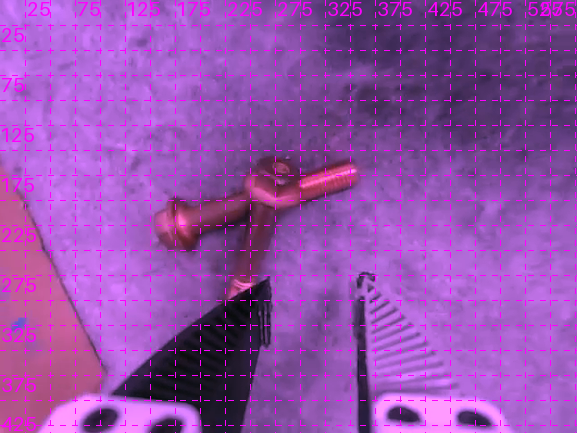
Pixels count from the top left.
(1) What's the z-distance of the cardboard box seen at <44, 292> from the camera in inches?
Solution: That's 6.5 inches.
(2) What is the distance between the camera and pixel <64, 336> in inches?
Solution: Somewhere near 6.7 inches.
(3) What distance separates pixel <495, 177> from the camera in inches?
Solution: It's roughly 5.1 inches from the lens.
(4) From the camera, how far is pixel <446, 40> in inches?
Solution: The depth is 4.6 inches.
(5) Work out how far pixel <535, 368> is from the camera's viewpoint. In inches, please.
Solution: Maybe 6.1 inches.
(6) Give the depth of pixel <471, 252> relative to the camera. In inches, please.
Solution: The depth is 5.6 inches.
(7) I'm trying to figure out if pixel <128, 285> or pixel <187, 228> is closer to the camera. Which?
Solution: Looks like pixel <187, 228>.
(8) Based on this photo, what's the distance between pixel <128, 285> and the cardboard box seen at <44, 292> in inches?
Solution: The distance is about 1.2 inches.
